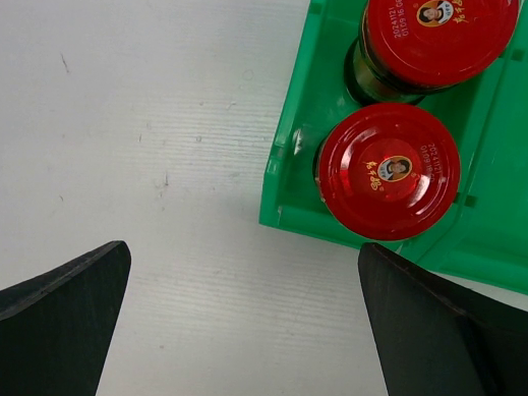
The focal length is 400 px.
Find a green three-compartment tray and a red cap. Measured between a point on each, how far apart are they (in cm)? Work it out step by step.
Green three-compartment tray: at (512, 233), depth ~ 31.1 cm
Red cap: at (388, 168), depth ~ 18.6 cm
Gap in the image plane ~ 14.5 cm
Depth gap = 31.1 - 18.6 = 12.5 cm
Distance = sqrt(gap in the image plane**2 + depth gap**2) = sqrt(14.5**2 + 12.5**2) = 19.1 cm
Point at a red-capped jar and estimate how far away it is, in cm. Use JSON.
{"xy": [440, 15], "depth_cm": 17.7}
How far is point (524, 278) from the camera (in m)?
0.28
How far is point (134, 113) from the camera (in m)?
0.34
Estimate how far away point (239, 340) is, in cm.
34.4
